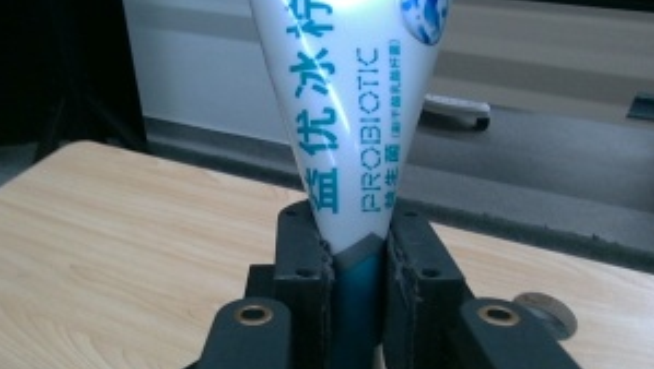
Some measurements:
how much further back is pixel (440, 180) compared to pixel (421, 234)

1.52 meters

Would you say pixel (68, 164) is behind pixel (480, 27), depth-wise, from the camera's view? Write 1 for yes and 0 for no.

0

What's the range from the camera to pixel (123, 243)?

0.43 meters

